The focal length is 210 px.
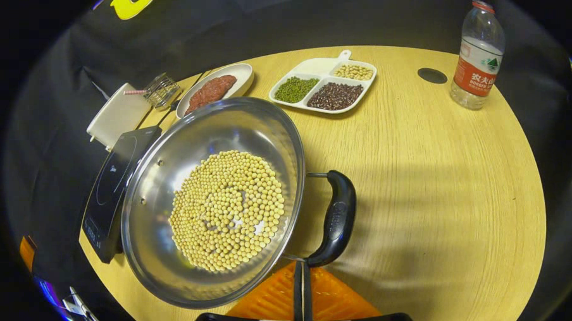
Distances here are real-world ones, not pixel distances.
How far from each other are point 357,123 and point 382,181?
100mm

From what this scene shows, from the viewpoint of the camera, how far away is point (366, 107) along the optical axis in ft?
0.862

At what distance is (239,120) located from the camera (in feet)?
0.822

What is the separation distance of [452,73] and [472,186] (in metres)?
0.267

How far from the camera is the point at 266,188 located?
0.220 metres

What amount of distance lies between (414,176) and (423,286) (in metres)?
0.129

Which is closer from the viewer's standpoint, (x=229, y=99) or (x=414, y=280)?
(x=414, y=280)

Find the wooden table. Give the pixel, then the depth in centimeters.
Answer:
(435, 188), 16.5 centimeters

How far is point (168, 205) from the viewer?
0.258m

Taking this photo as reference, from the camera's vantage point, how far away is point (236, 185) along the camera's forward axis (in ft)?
0.783

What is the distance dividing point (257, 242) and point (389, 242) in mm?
132

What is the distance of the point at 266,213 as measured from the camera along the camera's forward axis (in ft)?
0.673

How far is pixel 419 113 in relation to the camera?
22.6cm

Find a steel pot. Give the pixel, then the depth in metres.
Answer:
(226, 131), 0.267 metres

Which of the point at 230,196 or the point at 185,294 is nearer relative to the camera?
the point at 185,294

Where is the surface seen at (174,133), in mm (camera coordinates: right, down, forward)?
(-166, -50, 269)

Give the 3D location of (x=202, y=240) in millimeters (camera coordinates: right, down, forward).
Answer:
(-104, 106, 213)

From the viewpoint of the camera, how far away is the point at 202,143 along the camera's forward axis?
0.280 meters

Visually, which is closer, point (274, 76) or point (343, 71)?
point (343, 71)

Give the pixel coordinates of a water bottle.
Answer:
(476, 49)
